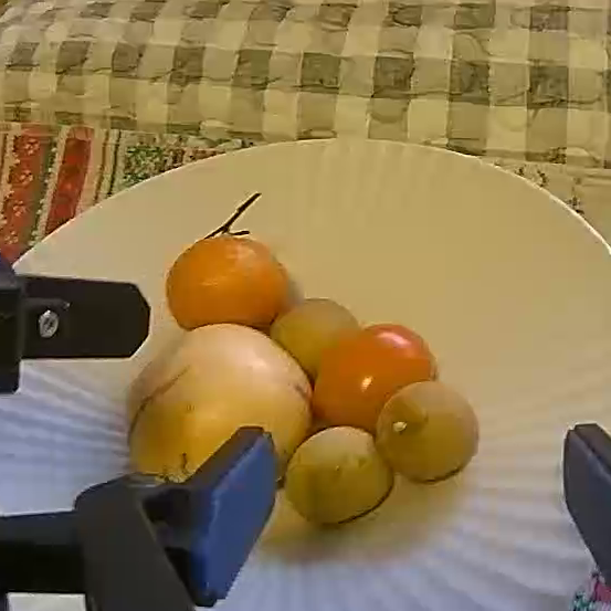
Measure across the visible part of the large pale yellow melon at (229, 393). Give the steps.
Physical span ≈ 5.0 cm
Endpoints: (132, 416), (307, 376)
Apparent span = √((307 − 132)² + (416 − 376)²) = 180 px
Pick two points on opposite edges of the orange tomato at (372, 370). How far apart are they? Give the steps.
Physical span ≈ 3.6 cm
Endpoints: (317, 417), (416, 334)
Apparent span = √((416 − 317)² + (417 − 334)²) = 129 px
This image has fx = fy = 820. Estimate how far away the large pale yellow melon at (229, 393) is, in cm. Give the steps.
Distance from the camera = focal length × physical span ÷ apparent span = 820 × 5.0 ÷ 180 = 22.8 cm
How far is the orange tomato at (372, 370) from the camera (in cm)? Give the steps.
Distance from the camera = focal length × physical span ÷ apparent span = 820 × 3.6 ÷ 129 = 22.9 cm
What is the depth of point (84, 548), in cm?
7.8
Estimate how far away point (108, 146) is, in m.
0.344
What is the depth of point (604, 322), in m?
0.221
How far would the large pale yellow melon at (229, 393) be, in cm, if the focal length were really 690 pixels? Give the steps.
Distance from the camera = focal length × physical span ÷ apparent span = 690 × 5.0 ÷ 180 = 19.2 cm
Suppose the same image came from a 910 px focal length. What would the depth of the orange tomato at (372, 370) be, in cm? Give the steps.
Distance from the camera = focal length × physical span ÷ apparent span = 910 × 3.6 ÷ 129 = 25.4 cm
